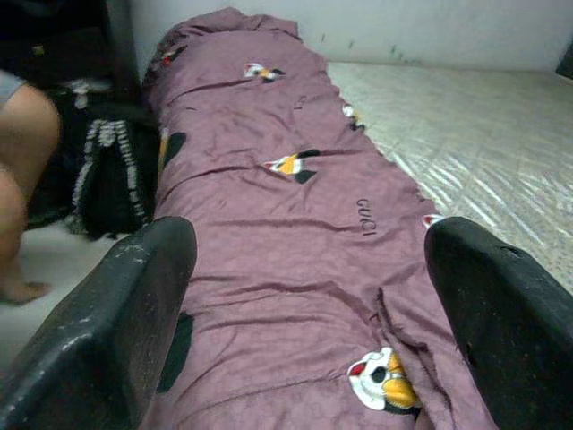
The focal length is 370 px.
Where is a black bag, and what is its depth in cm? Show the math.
Pixel: (116, 184)
Opposite edges: (106, 233), (132, 106)
Span in the image = sqrt((132 - 106)**2 + (233 - 106)**2) = 130 px
Physical span ~ 37.5 cm
Depth = focal length * physical span / span in the image = 370 * 37.5 / 130 = 106.7 cm
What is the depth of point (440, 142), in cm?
97.4
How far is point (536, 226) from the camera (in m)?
0.735
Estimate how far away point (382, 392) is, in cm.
41.2
